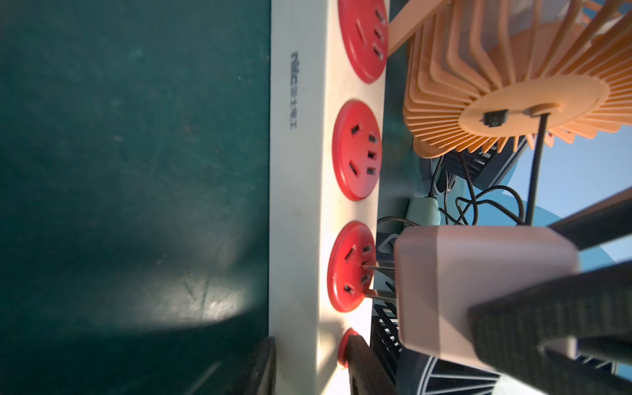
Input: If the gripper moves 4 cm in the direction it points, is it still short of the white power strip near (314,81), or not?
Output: No
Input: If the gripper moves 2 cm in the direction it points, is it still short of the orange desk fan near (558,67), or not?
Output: Yes
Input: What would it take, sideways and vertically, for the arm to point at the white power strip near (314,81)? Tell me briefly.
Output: 0.0 cm right and 8.9 cm up, then it's aligned.
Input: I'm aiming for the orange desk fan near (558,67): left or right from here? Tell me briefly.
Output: Right, I think.
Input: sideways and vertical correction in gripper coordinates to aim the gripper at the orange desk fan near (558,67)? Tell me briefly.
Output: It's 9.4 cm right and 9.4 cm up.
